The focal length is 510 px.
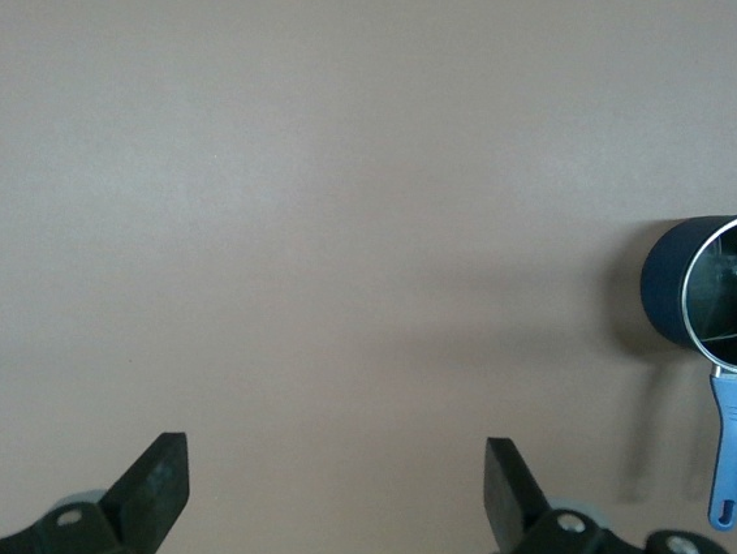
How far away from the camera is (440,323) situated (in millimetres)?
602

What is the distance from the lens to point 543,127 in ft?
1.906

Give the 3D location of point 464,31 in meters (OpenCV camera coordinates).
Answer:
(0.108, -0.277, 0.566)

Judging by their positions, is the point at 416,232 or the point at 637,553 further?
the point at 416,232

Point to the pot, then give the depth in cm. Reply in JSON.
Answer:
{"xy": [667, 299], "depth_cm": 54.8}

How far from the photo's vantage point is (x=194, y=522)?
61.9 cm

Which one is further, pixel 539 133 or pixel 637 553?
pixel 539 133

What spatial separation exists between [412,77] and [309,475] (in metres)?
0.486

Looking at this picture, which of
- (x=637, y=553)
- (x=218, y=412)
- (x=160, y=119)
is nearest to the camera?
(x=637, y=553)

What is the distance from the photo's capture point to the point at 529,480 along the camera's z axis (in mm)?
125

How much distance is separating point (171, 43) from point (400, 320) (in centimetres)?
40.5

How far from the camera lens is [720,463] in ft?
1.757

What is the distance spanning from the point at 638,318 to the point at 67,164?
27.36 inches

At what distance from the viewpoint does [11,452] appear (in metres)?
0.602

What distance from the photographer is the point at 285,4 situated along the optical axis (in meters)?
0.557

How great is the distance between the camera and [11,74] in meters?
0.555

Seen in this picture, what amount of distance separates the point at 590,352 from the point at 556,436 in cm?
11.2

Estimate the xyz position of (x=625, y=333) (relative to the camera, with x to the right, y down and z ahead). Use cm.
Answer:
(31.3, 6.8, 61.2)
